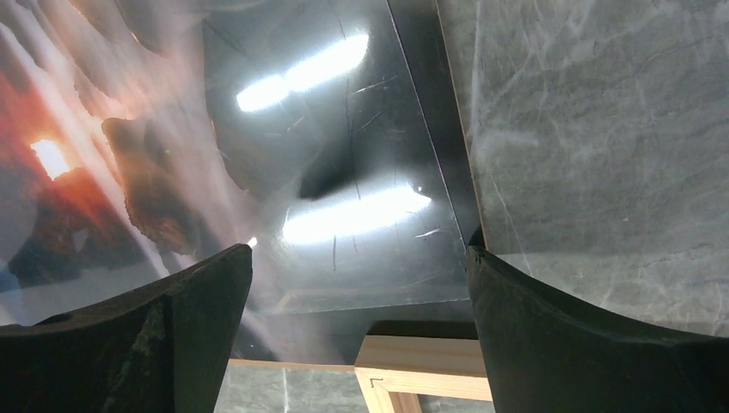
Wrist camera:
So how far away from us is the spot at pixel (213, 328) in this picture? It's 11.3 cm away.
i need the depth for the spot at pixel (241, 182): 16.9 cm, roughly.
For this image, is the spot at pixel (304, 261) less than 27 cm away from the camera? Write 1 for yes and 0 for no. 1
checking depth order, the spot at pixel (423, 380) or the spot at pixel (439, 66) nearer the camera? It's the spot at pixel (439, 66).
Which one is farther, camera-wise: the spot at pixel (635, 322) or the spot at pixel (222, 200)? That's the spot at pixel (222, 200).
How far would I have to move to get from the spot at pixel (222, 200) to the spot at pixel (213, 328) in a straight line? About 8.0 cm.
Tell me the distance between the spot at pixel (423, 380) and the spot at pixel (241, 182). That's roughly 12.1 cm.
